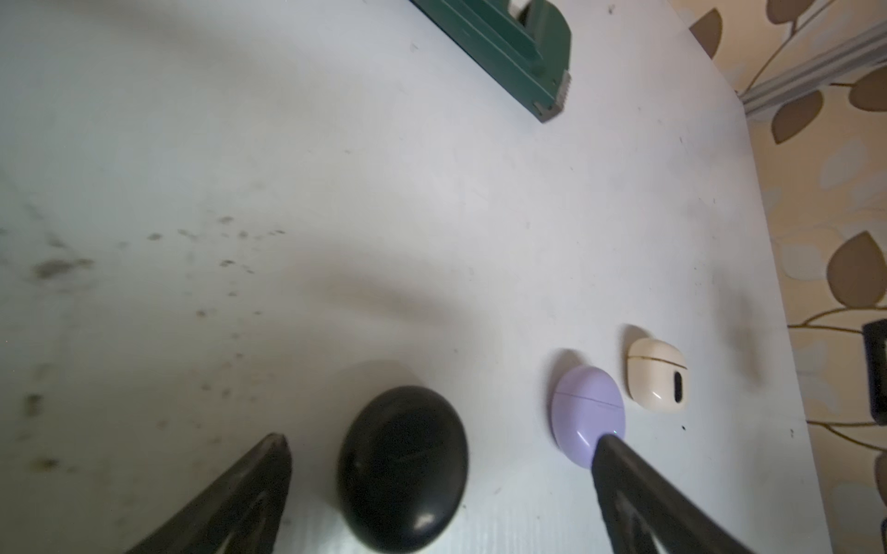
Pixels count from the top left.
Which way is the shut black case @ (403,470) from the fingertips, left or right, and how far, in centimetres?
Roughly 1.3cm to the left.

